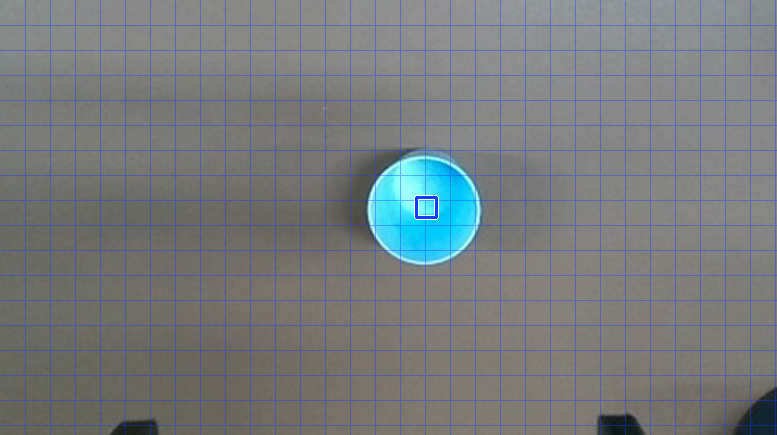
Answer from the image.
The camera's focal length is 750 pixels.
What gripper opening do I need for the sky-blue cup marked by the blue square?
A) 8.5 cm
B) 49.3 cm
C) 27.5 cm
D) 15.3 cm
A
